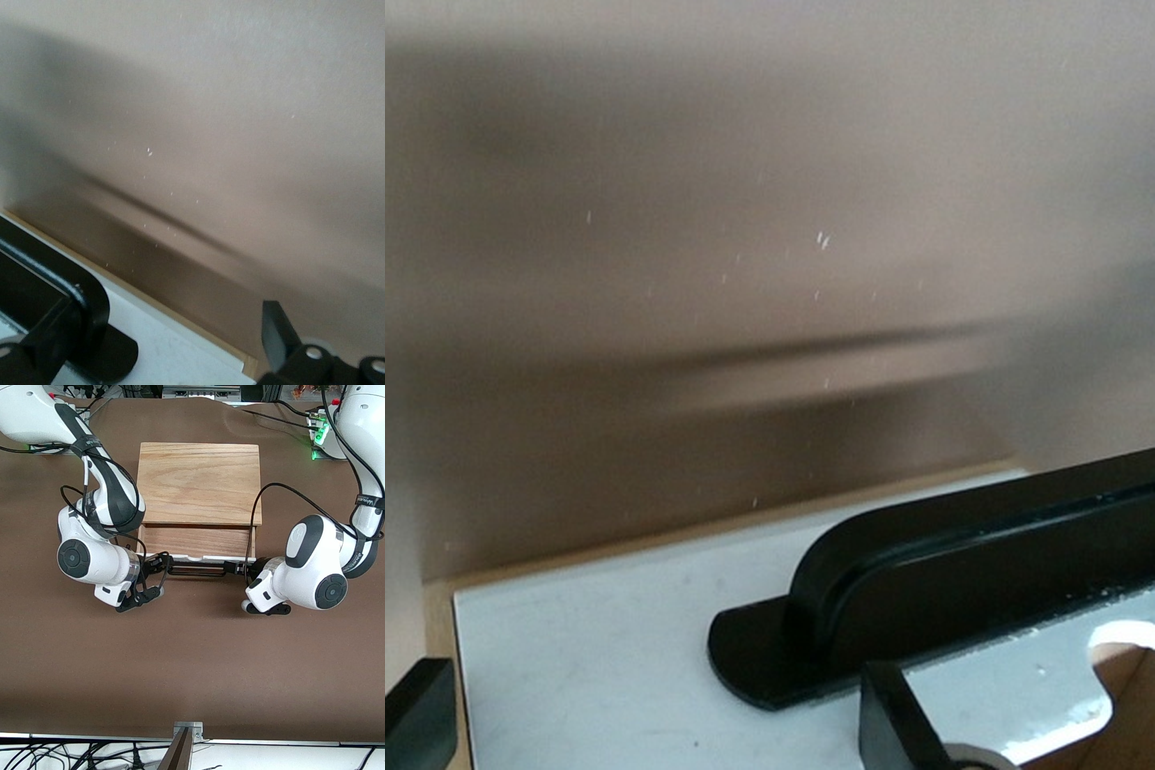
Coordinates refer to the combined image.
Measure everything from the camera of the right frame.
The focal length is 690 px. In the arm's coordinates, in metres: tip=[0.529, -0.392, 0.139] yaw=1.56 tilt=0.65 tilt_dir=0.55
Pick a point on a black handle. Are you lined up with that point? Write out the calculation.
Black handle: pixel (1016, 553)
Spot straight below the gripper: (538, 378)
Offset right in the picture ≈ 0.149 m
Offset up in the picture ≈ -0.046 m
Picture right, in the arm's axes = (cos(yaw), sin(yaw)) = (cos(1.56), sin(1.56)) = (0.011, 1.000)
Picture up, in the arm's axes = (-sin(yaw), cos(yaw)) = (-1.000, 0.011)
Move = offset right × picture right + offset up × picture up = 0.149 × (0.011, 1.000) + (-0.046) × (-1.000, 0.011) = (0.048, 0.148) m
New position = tip + move = (0.529, -0.392) + (0.048, 0.148) = (0.577, -0.244) m
Distance to move = √(0.048² + 0.148²) = 0.156 m
Lined up (within 0.02 m)? 0.156 ≥ 0.02, so no
